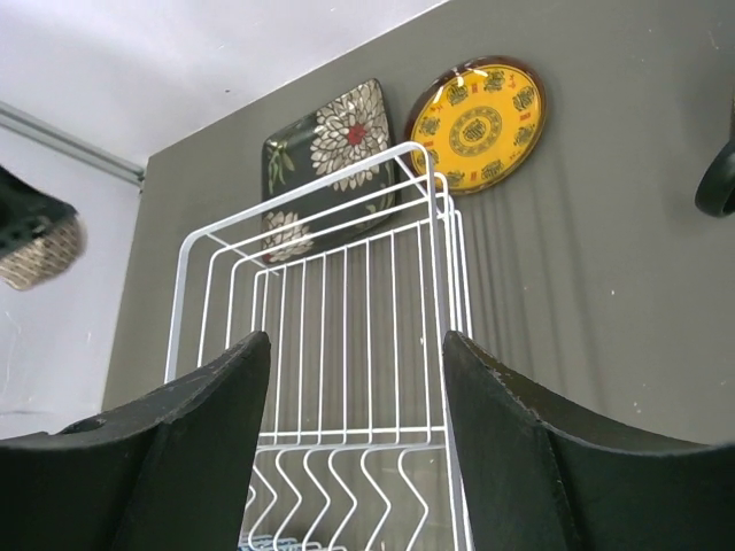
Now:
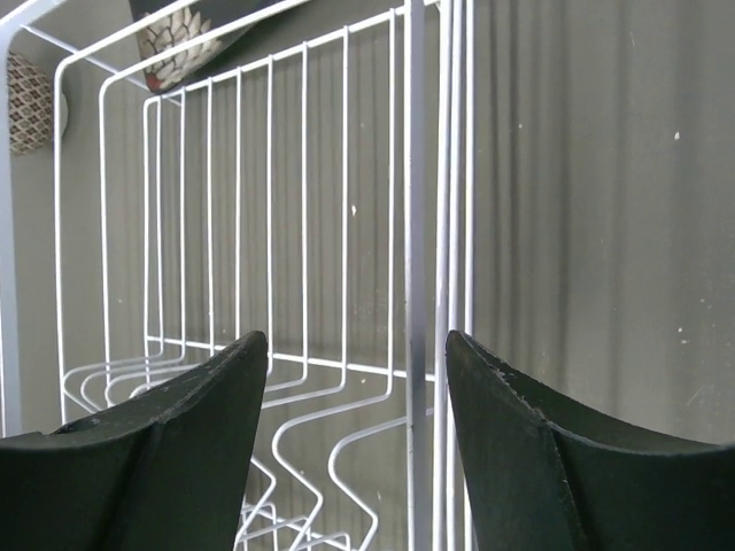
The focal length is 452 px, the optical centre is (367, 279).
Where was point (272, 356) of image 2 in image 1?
[346, 432]
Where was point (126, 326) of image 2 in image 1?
hidden
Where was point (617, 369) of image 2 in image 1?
hidden
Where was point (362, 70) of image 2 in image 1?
[404, 253]
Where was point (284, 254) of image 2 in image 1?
[354, 365]
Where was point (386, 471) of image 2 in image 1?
[431, 510]
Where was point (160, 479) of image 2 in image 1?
on the gripper
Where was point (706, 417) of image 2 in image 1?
hidden
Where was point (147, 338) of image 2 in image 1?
hidden
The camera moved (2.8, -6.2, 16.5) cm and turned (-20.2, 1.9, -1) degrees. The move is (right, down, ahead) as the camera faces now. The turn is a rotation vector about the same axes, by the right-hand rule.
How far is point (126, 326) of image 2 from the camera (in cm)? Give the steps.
Same point in image 1: hidden, so can't triangulate
Depth by eye: about 42.0 cm
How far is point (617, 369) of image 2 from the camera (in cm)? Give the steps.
Same point in image 1: hidden, so can't triangulate
Depth by eye: about 20.7 cm
